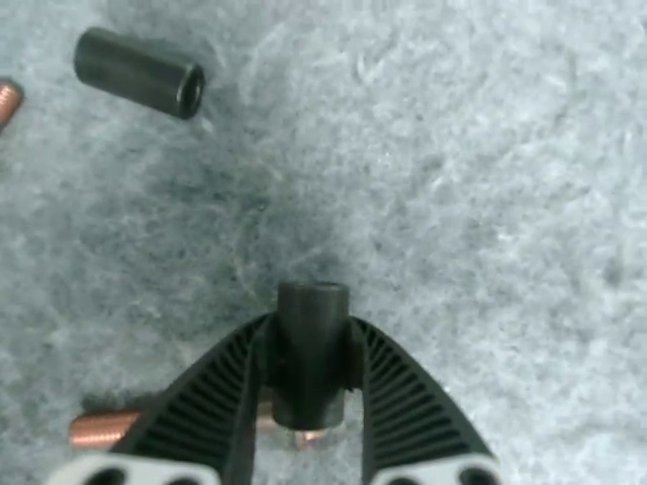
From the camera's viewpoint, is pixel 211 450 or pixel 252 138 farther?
pixel 252 138

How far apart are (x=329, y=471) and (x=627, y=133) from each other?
14.4 centimetres

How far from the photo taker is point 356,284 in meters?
0.140

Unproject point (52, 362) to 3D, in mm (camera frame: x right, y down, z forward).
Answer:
(-83, 35, 135)

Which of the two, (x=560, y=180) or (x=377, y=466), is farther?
(x=560, y=180)

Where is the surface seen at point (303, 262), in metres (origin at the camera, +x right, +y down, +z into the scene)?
(-0.010, 0.006, 0.141)

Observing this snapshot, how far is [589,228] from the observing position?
14.5 cm

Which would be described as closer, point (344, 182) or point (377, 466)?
point (377, 466)

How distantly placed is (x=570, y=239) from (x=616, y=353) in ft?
0.122

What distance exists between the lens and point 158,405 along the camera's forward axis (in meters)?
0.087

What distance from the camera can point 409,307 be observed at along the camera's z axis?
139mm

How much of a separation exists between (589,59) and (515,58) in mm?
26

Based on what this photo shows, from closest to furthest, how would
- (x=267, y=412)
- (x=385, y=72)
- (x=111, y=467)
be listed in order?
(x=111, y=467) < (x=267, y=412) < (x=385, y=72)

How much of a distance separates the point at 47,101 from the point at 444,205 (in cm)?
13.0

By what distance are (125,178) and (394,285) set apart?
0.090 metres

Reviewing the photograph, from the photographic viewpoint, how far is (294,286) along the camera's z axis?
11.2cm

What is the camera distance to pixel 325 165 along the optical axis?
14.5 cm

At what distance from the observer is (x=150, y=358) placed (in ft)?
0.448

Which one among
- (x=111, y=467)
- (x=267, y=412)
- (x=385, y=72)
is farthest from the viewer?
(x=385, y=72)

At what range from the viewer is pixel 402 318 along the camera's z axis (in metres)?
0.138

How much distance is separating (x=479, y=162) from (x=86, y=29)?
0.413 ft

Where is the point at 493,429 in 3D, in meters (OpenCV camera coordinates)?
(0.046, 0.055, 0.134)

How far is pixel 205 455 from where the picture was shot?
3.09 inches
